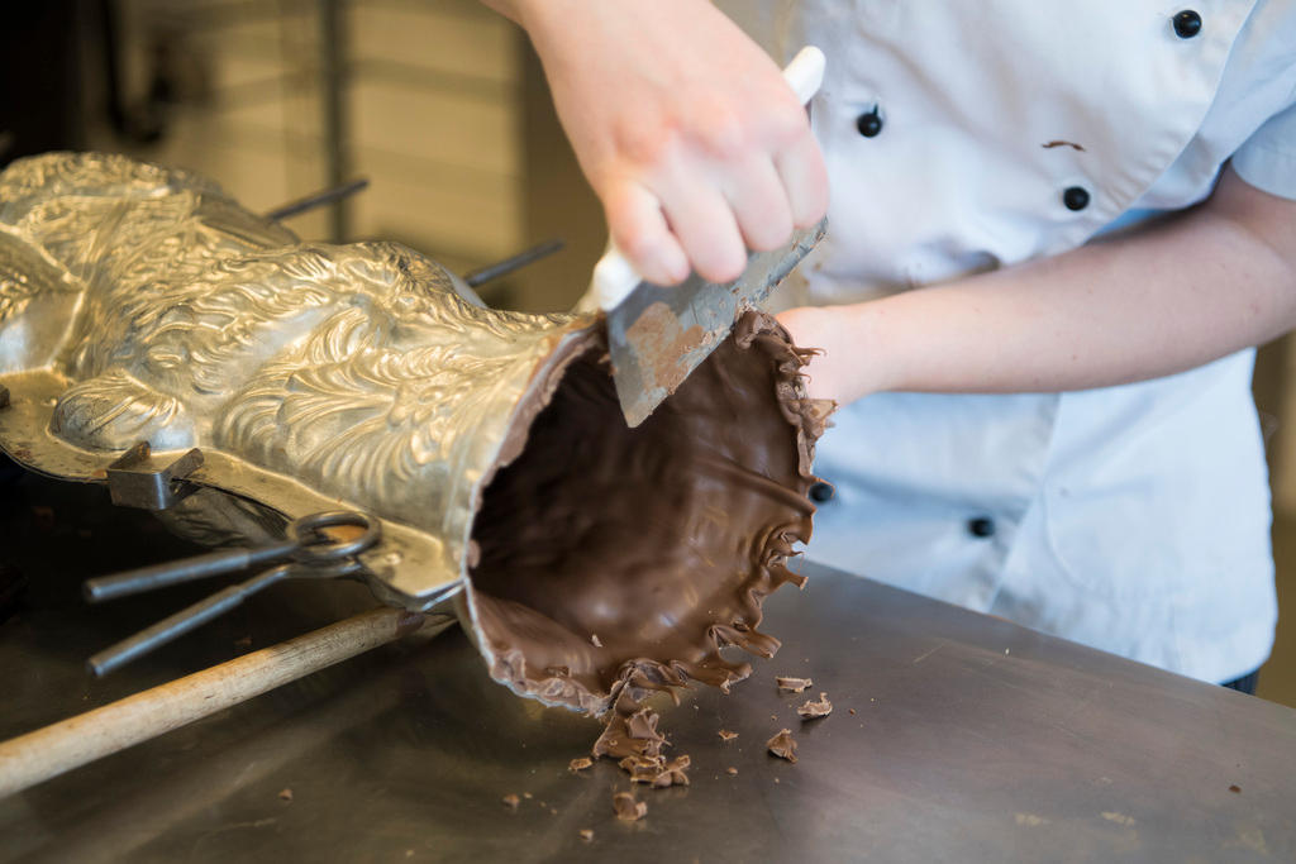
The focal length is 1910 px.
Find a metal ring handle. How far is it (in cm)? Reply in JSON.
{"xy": [332, 547], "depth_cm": 69.0}
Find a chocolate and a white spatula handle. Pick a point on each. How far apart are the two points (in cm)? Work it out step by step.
Chocolate: pixel (647, 526), depth: about 80.1 cm
White spatula handle: pixel (619, 266), depth: about 67.4 cm
Offset in the image plane: about 9.9 cm
Depth offset = 80.1 - 67.4 = 12.7 cm
Straight-line distance = sqrt(offset in the image plane^2 + depth offset^2) = sqrt(9.9^2 + 12.7^2) = 16.1 cm
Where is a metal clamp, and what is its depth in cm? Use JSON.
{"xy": [151, 480], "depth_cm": 74.0}
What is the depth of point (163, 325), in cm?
81.1
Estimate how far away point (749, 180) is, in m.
0.69
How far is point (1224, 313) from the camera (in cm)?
93.8
